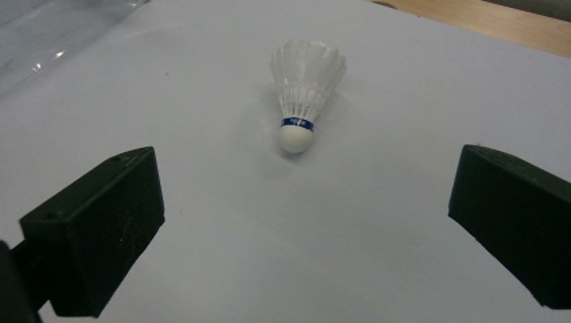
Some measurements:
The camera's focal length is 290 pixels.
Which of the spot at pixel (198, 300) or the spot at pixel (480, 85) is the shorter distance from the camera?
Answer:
The spot at pixel (198, 300)
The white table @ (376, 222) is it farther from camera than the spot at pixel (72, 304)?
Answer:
Yes
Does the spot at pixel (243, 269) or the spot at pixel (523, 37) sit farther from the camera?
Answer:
The spot at pixel (523, 37)
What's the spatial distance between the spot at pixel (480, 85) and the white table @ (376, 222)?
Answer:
169 millimetres
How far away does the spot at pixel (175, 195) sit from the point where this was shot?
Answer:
219 millimetres
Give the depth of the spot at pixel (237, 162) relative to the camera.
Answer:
232 millimetres
